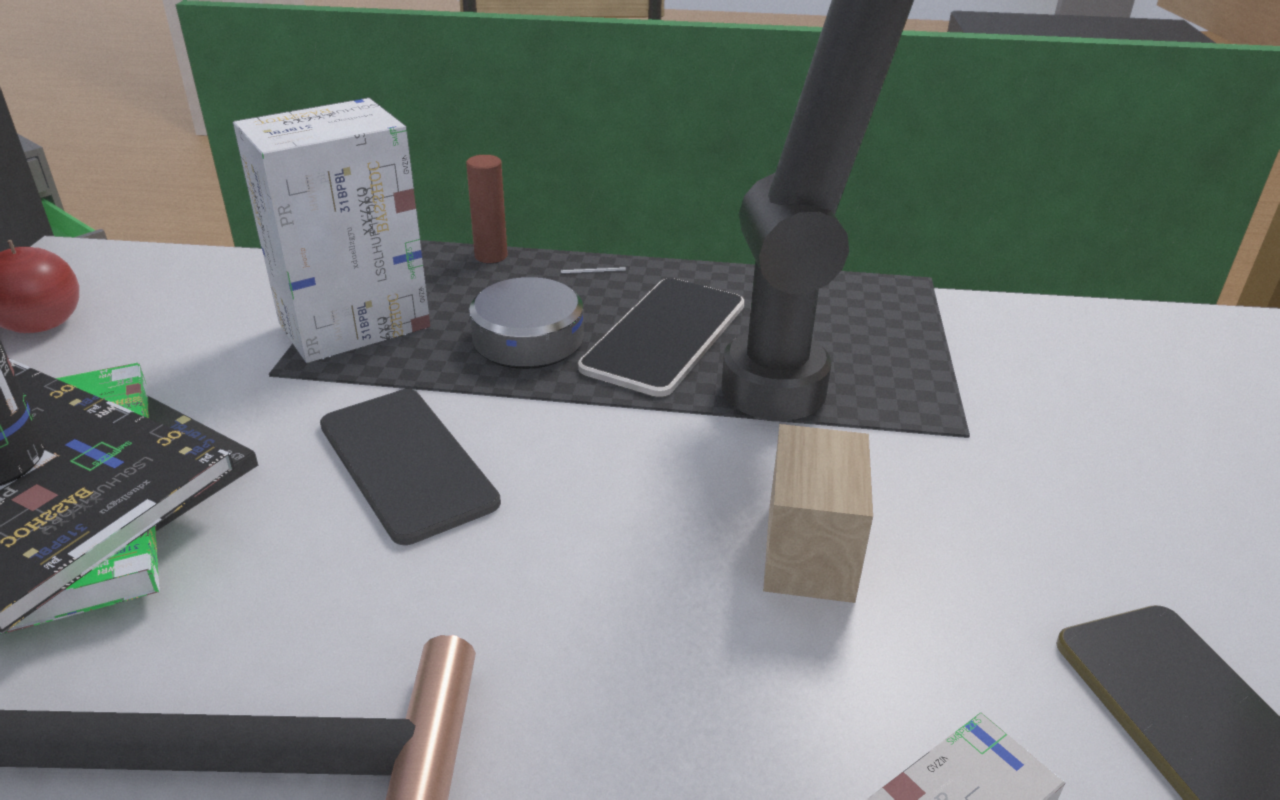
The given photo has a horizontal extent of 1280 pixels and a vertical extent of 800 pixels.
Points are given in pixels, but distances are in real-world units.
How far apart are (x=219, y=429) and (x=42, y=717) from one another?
25.2 centimetres

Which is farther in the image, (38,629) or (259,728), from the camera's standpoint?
(38,629)

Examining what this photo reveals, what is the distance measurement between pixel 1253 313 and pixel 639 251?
67.4 cm

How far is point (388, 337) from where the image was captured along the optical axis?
0.755 metres

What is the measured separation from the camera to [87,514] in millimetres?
531

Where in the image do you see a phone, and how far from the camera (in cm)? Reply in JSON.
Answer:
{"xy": [662, 337], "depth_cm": 75.0}

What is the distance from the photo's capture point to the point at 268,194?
2.148 ft

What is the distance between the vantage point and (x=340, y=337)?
2.401ft

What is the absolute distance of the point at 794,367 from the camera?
66.8 cm

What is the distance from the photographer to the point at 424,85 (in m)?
1.145

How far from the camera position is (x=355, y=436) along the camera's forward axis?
647 mm

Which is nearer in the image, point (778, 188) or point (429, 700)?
point (429, 700)

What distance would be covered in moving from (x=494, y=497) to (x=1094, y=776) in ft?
1.156

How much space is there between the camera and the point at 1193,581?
563 millimetres

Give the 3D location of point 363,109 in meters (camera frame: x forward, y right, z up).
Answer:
(0.704, -0.198, 0.208)

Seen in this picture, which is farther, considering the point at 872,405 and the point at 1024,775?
the point at 872,405

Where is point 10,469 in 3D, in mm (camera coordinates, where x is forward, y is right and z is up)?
(545, -349, -39)

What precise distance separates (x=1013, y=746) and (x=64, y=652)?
0.468m

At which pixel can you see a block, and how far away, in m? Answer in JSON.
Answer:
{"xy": [819, 513], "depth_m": 0.513}
